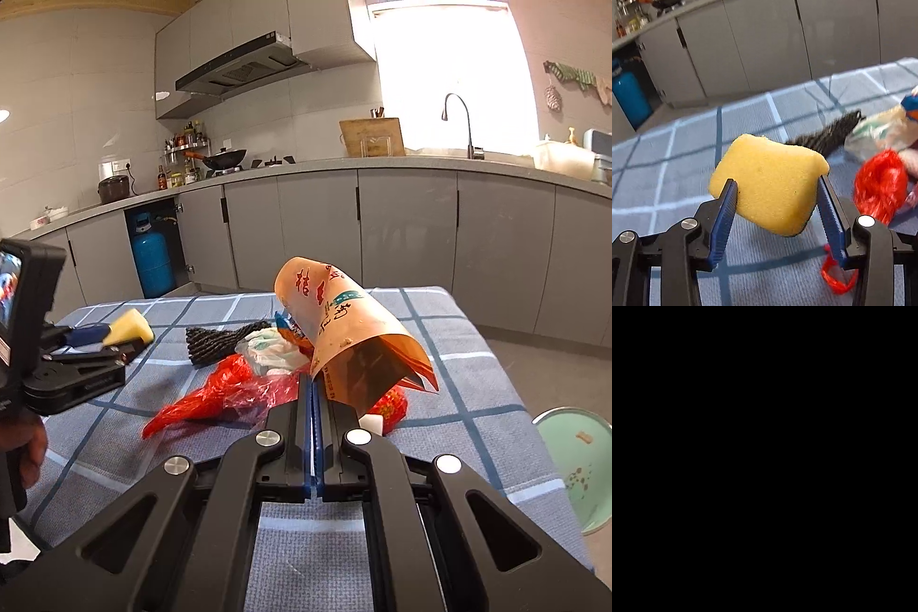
Tell me the distance from the viewpoint to the yellow sponge at [768, 180]. Give it in inches. Digits only.
Answer:
4.6
Compute the depth of the blue checked tablecloth at [672, 150] in camera coordinates. Give it in inches. Digits only.
Answer:
14.7
how far between the yellow sponge at [768, 180] and the spot at [729, 44]
Give it in inches. Digits only.
Answer:
51.7
Judging by depth only, is the spot at [754, 67] nearer to the viewer than the spot at [878, 231]? Yes or no?
Answer:
no
what depth is the spot at [729, 44] at
Give it in inches. Digits only.
Answer:
47.8
What's the difference between how far the spot at [884, 208] is and how far the spot at [875, 228] is from the camera? Give it in inches. Digits only.
Answer:
3.5
dist the blue checked tablecloth at [672, 150] to the spot at [875, 228]? Give it in inches. Digits only.
Answer:
14.5
Report the depth value at the spot at [631, 113]. Give it in inches. Digits only.
Answer:
59.0
